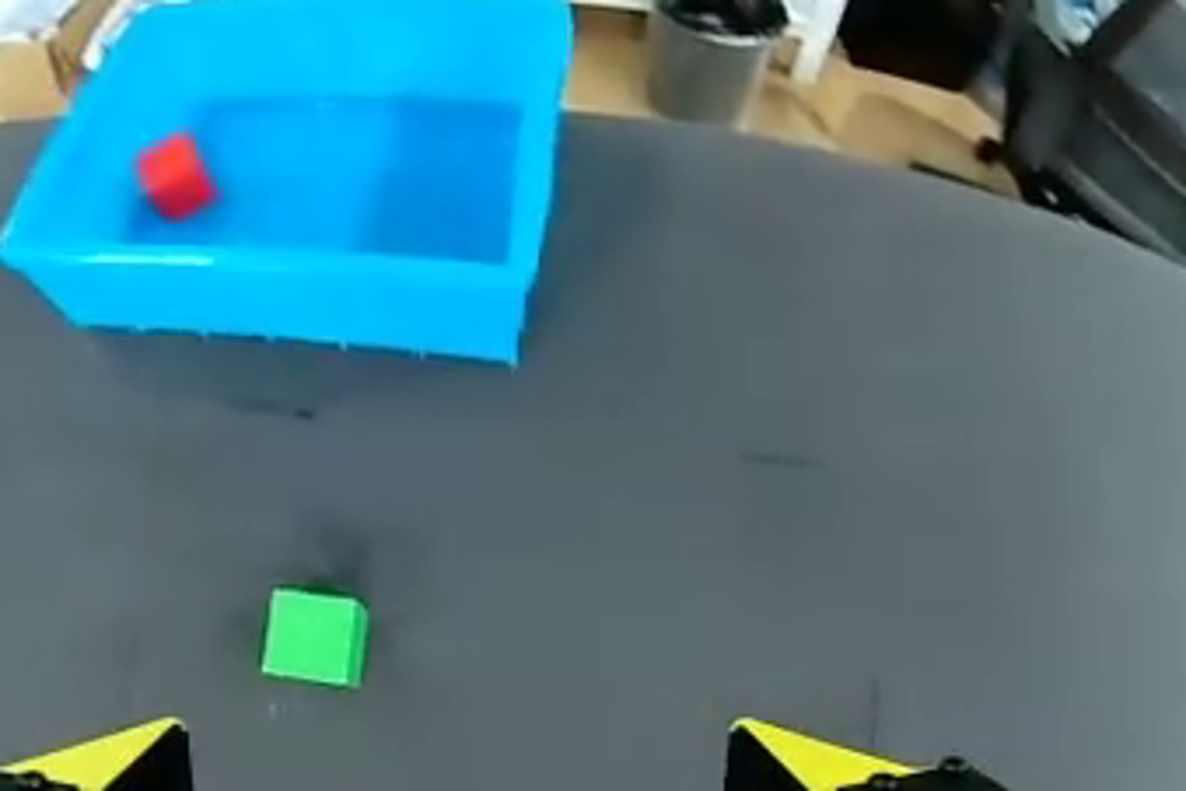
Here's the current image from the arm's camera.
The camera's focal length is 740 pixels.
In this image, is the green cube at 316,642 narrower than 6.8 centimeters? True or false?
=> true
